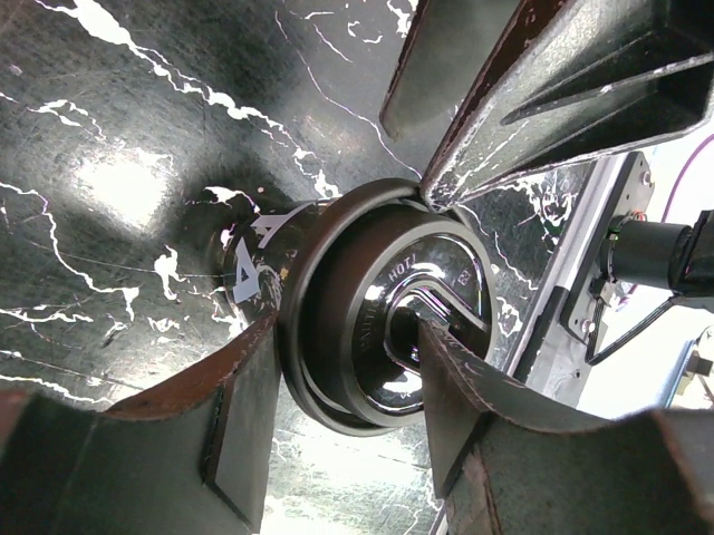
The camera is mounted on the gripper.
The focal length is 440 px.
how far the surface at (428, 278) from the lid seen at (379, 301)
Roughly is fine.
approx 2cm
how far the surface at (68, 126) from the surface at (532, 59)
Roughly is fine.
approx 16cm
how far the surface at (174, 101) from the surface at (263, 473)
Roughly is fine.
approx 15cm
how far the surface at (160, 235) from the surface at (384, 336)
Roughly is fine.
approx 11cm
